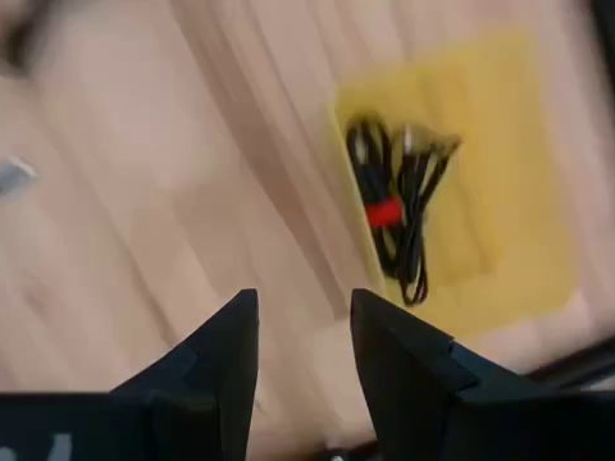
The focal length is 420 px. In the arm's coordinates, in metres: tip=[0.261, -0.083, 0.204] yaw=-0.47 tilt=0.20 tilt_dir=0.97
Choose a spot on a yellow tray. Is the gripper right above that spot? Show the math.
Yellow tray: pixel (461, 91)
Where the gripper would land: (276, 213)
Gap right in the picture ≈ 0.140 m
Gap up in the picture ≈ 0.095 m
Picture right, in the arm's axes = (cos(yaw), sin(yaw)) = (cos(-0.47), sin(-0.47)) = (0.892, -0.453)
Picture up, in the arm's axes = (-sin(yaw), cos(yaw)) = (0.453, 0.892)
Move = gap right × picture right + gap up × picture up = 0.140 × (0.892, -0.453) + 0.095 × (0.453, 0.892) = (0.168, 0.021) m
Goal = tip + move = (0.261, -0.083) + (0.168, 0.021) = (0.429, -0.062) m
Distance to move = √(0.168² + 0.021²) = 0.169 m
Lined up (within 0.02 m)? 0.169 ≥ 0.02, so no
